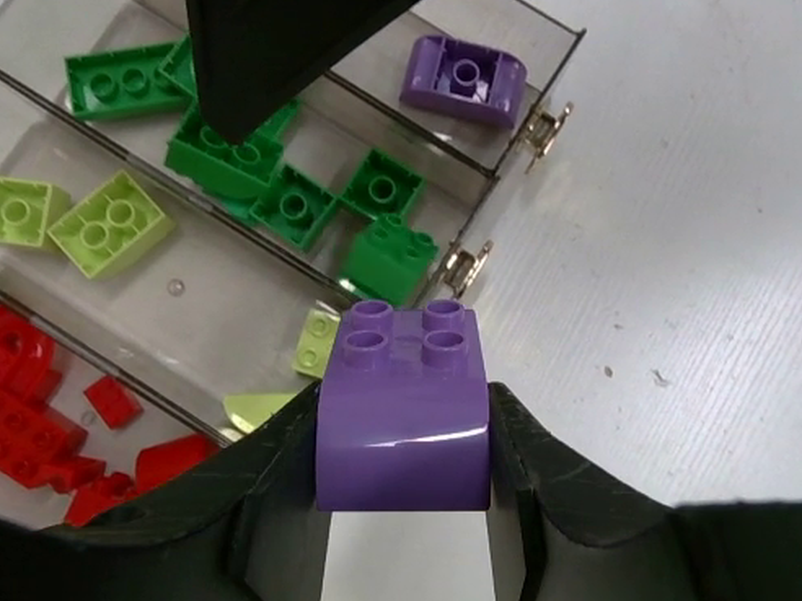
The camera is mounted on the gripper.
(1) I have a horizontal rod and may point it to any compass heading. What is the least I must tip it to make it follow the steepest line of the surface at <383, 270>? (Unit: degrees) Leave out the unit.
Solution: 31
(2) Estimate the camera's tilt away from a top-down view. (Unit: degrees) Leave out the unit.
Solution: 8
